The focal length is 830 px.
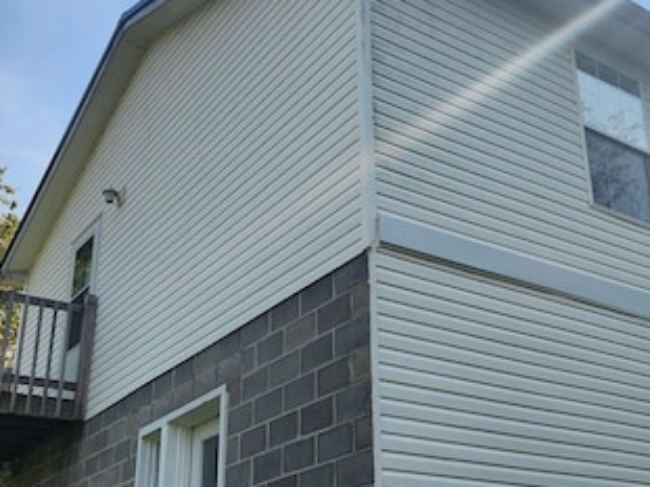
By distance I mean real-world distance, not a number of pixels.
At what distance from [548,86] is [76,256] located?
273 inches

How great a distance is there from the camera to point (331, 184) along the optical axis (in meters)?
5.88

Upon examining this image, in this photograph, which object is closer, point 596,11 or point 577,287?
point 577,287

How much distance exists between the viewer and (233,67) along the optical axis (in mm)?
8045

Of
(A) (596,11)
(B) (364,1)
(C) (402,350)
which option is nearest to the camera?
(C) (402,350)

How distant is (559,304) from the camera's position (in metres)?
6.07

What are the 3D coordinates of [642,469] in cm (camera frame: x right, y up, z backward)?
(239, -169, -595)

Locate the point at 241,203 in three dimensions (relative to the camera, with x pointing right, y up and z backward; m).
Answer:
(-0.69, 0.33, -7.16)

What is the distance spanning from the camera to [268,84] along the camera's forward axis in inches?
287

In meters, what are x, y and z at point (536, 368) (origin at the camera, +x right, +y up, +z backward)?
(1.49, -0.88, -5.68)

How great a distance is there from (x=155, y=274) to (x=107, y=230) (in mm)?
2029

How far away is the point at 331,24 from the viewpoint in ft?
21.2

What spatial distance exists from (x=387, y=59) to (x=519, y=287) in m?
1.91

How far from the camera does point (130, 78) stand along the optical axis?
415 inches

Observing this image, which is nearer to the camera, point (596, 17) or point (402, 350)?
point (402, 350)

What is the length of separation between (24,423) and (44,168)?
385 cm

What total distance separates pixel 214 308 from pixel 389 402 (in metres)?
2.72

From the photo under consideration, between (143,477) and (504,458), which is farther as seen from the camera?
(143,477)

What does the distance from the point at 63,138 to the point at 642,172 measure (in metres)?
7.55

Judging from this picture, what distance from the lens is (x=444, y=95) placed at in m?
6.31

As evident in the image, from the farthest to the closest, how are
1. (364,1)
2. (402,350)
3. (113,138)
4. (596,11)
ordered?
(113,138), (596,11), (364,1), (402,350)

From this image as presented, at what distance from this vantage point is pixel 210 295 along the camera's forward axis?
24.1ft

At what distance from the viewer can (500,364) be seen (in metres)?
5.50
